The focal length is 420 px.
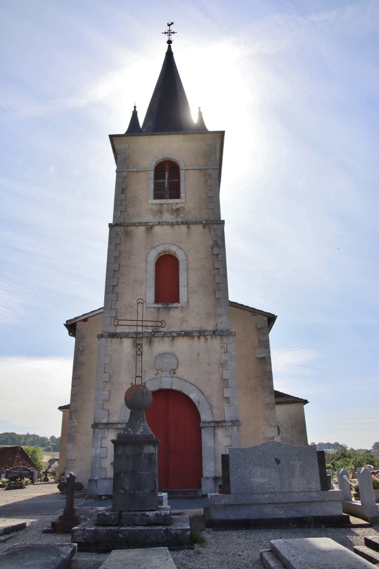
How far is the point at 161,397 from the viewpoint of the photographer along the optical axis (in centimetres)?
1029

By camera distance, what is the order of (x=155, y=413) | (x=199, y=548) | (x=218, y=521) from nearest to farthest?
(x=199, y=548) → (x=218, y=521) → (x=155, y=413)

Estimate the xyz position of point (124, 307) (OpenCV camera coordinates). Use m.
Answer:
(-1.73, 0.61, 11.10)

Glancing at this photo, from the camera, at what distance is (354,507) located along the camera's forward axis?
727 centimetres

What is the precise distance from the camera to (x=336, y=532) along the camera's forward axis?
5.95 meters

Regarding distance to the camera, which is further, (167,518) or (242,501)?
(242,501)

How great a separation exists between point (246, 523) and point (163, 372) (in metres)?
4.53

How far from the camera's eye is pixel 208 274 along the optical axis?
11469 millimetres

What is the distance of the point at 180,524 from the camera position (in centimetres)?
533

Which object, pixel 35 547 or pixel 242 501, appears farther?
pixel 242 501

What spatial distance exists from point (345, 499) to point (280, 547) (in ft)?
15.1

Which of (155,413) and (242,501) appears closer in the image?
(242,501)

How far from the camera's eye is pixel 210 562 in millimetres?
4504

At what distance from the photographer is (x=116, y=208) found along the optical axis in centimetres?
1246

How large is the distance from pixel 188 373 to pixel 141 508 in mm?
4886

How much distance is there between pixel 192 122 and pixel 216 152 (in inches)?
90.3

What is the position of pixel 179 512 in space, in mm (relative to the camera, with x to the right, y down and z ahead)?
(-165, 3604, 6594)

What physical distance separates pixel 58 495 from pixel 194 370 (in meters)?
5.75

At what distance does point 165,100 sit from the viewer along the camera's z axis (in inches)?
624

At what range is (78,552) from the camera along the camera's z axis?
4914mm

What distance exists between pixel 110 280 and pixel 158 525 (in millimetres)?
7141

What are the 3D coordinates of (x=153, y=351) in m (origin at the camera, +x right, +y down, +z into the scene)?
(-0.90, 1.70, 10.52)

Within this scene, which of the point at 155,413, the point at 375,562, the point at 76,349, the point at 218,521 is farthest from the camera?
the point at 76,349
